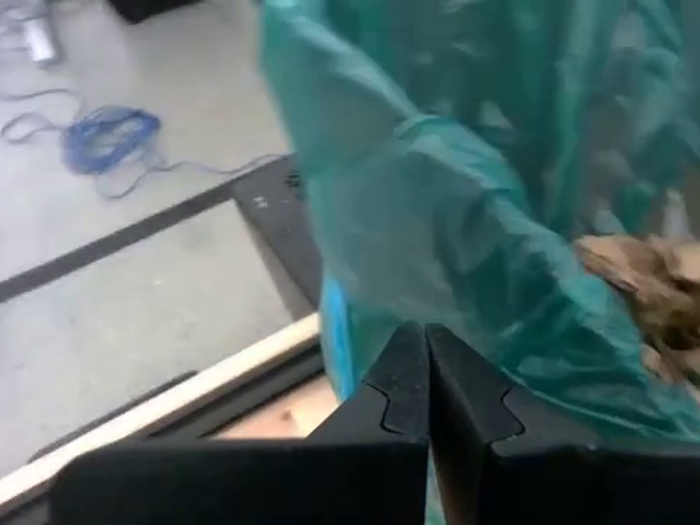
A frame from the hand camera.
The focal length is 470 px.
Does the spot at pixel <83, 261> appear deeper in the image than the spot at pixel <56, 155>?
Answer: nope
How far does the spot at pixel <276, 423> lie from the point of view of this shot? (in m)
Answer: approx. 0.29 meters
Which is the far one, the spot at pixel <89, 37> or the spot at pixel <60, 148>?
Answer: the spot at pixel <89, 37>
the spot at pixel <143, 180> further than 3.6 meters from cam
Answer: nope
Calculate the distance from the spot at pixel <89, 37> to the spot at pixel <56, 155>. (in m)
Answer: approx. 0.67 meters
